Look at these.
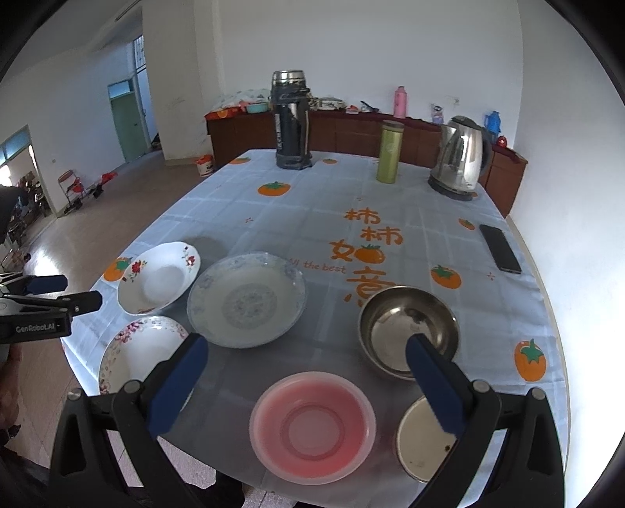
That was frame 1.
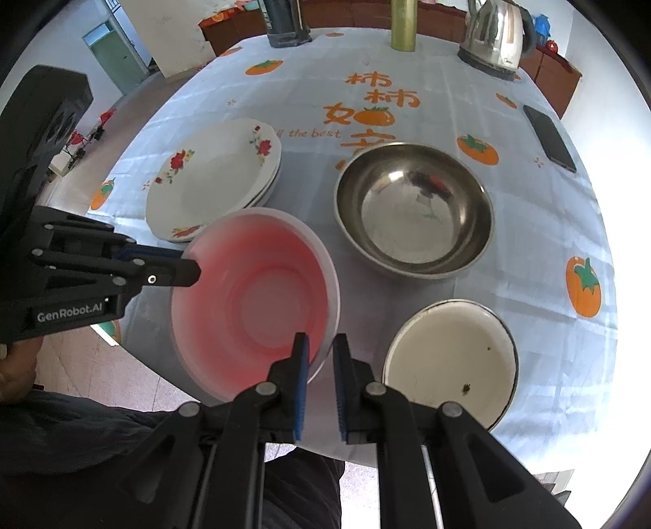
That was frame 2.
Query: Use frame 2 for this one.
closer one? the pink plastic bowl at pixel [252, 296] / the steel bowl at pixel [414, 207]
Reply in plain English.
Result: Between the steel bowl at pixel [414, 207] and the pink plastic bowl at pixel [252, 296], the nearer to the camera turns out to be the pink plastic bowl.
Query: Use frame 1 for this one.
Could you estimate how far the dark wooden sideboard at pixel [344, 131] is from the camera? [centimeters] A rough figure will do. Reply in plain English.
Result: The range from the camera to the dark wooden sideboard at pixel [344, 131] is 215 centimeters.
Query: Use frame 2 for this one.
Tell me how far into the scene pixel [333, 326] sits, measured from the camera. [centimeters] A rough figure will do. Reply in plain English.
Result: From the lens, pixel [333, 326] is about 12 centimeters away.
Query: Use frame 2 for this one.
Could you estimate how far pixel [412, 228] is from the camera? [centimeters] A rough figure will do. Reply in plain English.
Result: Pixel [412, 228] has a depth from the camera of 21 centimeters.
